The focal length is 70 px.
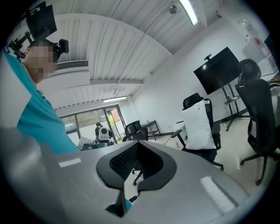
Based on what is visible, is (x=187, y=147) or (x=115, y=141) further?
(x=115, y=141)

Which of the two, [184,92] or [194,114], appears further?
[184,92]

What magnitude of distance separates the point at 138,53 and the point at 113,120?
355.1cm

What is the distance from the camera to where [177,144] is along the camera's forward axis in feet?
5.110

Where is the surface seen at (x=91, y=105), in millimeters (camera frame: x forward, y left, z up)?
(3021, 2557, 239)

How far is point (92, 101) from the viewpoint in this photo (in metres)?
2.974

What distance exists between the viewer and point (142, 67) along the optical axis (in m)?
2.266

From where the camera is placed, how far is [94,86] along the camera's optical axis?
85.14 inches

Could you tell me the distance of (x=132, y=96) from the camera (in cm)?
416.1

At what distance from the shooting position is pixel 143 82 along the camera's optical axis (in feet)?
10.554

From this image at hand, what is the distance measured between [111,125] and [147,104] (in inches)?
93.67

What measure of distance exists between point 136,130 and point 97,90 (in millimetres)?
2519

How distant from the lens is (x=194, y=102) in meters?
0.876

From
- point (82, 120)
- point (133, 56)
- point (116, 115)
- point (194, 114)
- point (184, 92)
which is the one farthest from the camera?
point (116, 115)

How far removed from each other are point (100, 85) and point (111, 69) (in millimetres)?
696

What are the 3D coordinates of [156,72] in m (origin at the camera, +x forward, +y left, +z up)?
(2.536, -0.726, 1.628)

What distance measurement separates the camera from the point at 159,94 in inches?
106.99
